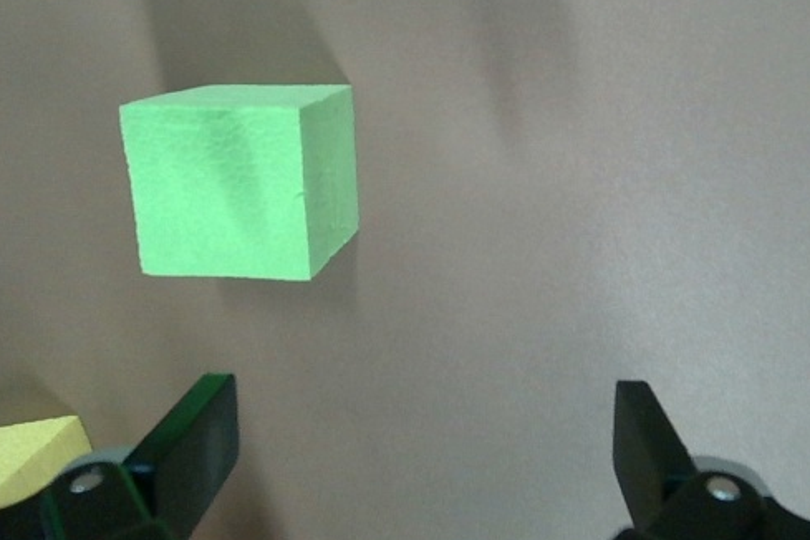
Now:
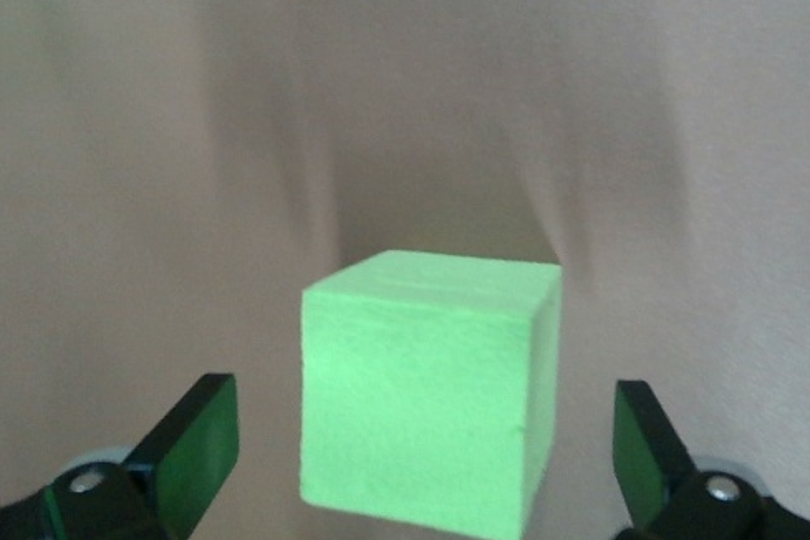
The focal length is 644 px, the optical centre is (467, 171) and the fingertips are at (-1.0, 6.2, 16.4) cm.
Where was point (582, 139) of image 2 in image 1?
out of view
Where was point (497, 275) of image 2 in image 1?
[291, 91]
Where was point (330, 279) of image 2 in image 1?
[147, 99]
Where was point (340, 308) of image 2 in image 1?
[151, 117]
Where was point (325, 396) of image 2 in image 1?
[149, 189]
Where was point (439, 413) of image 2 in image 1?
[240, 189]
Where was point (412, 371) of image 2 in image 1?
[215, 160]
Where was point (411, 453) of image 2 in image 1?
[223, 223]
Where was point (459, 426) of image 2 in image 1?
[256, 197]
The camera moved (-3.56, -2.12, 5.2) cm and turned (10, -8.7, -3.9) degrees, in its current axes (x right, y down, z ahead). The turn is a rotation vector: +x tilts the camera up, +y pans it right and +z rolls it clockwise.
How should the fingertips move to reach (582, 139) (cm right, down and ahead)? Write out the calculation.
In image 1: out of view, so can't triangulate
Estimated depth ≈ 20.2 cm
Right of the camera = (x - centre x) × depth / focal length = (582 - 467) × 20.2 / 644 = 3.6 cm
Down from the camera = (y - centre y) × depth / focal length = (139 - 171) × 20.2 / 644 = -1.0 cm
Offset = (right, down, depth) - fingertips = (3.6, -1.0, 20.2) - (-1.0, 6.2, 16.4) = (4.6, -7.2, 3.8) cm
Would the fingertips close on that exact spot? no
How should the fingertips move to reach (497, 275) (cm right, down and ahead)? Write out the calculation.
In image 1: (291, 91)
Lens distortion: small
Without the rotation = (291, 91) rotated by (-10, 8.7, 3.9) degrees = (396, 197)
Shift in x = 396 - 497 = -101 px
Pixels from centre = 396 - 467 = -71 px
Depth = (focal length × move right - pixels from centre × move ahead) / shift = (644 × (-3.56) - (-71) × 5.2) / (-101) = (-2292.64 - (-369.2)) / (-101) = -1923.44 / (-101) = 19.0 cm
Right of the camera = (x - centre x) × depth / focal length = (497 - 467) × 19.0 / 644 = 0.9 cm
Down from the camera = (y - centre y) × depth / focal length = (275 - 171) × 19.0 / 644 = 3.1 cm
Offset = (right, down, depth) - fingertips = (0.9, 3.1, 19.0) - (-1.0, 6.2, 16.4) = (1.9, -3.1, 2.6) cm
Would the fingertips close on that exact spot? no
